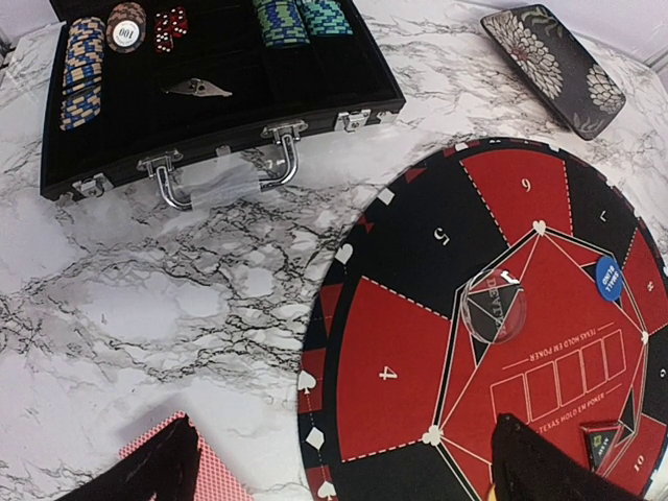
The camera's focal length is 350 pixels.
> fingers -> the black case at pixel (332, 84): lateral, vertical, depth?
A: 0.8 cm left, 10.5 cm up, 23.7 cm forward B: 0.8 cm left, 10.5 cm down, 23.7 cm forward
A
> How far in front of the end effector tip, along its axis, is the blue disc at pixel (609, 273)?
A: 20.4 cm B: 88.0 cm C: 9.8 cm D: 42.4 cm
A
> How far must I translate sideways so my jaws align with the blue disc at pixel (609, 273)?
A: 28.4 cm right B: 28.4 cm left
A
